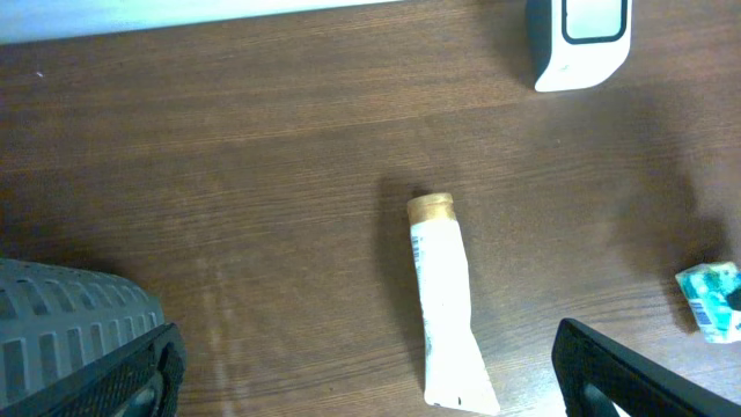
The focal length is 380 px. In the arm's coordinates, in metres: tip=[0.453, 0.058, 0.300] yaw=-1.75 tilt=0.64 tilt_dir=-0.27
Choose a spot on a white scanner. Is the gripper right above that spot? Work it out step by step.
White scanner: pixel (579, 42)
Spot straight below the gripper: (352, 292)
Error right in the picture ≈ 0.232 m
Error up in the picture ≈ 0.261 m
Picture right, in the arm's axes = (cos(yaw), sin(yaw)) = (cos(-1.75), sin(-1.75)) = (-0.178, -0.984)
Picture up, in the arm's axes = (-sin(yaw), cos(yaw)) = (0.984, -0.178)
Move = error right × picture right + error up × picture up = 0.232 × (-0.178, -0.984) + 0.261 × (0.984, -0.178) = (0.216, -0.275) m
Target = tip + move = (0.453, 0.058) + (0.216, -0.275) = (0.669, -0.217) m
Length of the move = √(0.216² + (-0.275)²) = 0.350 m
Lined up (within 0.02 m)? 0.350 ≥ 0.02, so no
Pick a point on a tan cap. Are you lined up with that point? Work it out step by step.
Tan cap: pixel (432, 207)
Spot straight below the gripper: (352, 292)
Error right in the picture ≈ 0.079 m
Error up in the picture ≈ 0.086 m
Picture right, in the arm's axes = (cos(yaw), sin(yaw)) = (cos(-1.75), sin(-1.75)) = (-0.178, -0.984)
Picture up, in the arm's axes = (-sin(yaw), cos(yaw)) = (0.984, -0.178)
Move = error right × picture right + error up × picture up = 0.079 × (-0.178, -0.984) + 0.086 × (0.984, -0.178) = (0.071, -0.093) m
Target = tip + move = (0.453, 0.058) + (0.071, -0.093) = (0.524, -0.035) m
Length of the move = √(0.071² + (-0.093)²) = 0.117 m
Lined up (within 0.02 m)? 0.117 ≥ 0.02, so no
